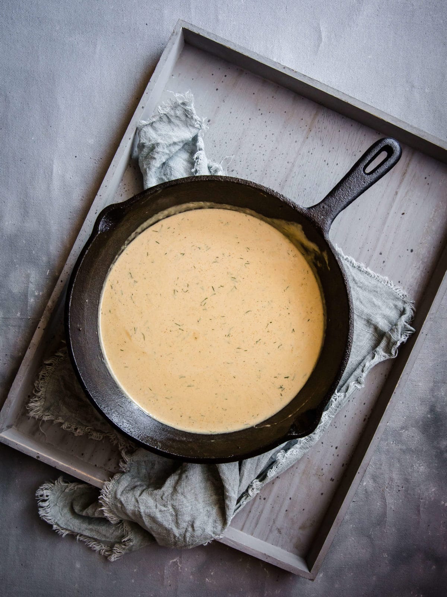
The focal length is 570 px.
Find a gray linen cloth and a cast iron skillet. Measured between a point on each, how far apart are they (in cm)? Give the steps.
Gray linen cloth: pixel (167, 480), depth ≈ 54.4 cm
Cast iron skillet: pixel (237, 198), depth ≈ 55.8 cm
Difference across the image ≈ 28.1 cm
Depth difference = 55.8 - 54.4 = 1.4 cm
Straight-line distance = √(difference across the image² + depth difference²) = √(28.1² + 1.4²) = 28.1 cm
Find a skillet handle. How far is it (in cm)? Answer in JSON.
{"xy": [355, 182], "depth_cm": 48.7}
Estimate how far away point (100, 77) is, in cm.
60.3
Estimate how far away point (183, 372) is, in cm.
54.7
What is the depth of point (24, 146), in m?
0.603
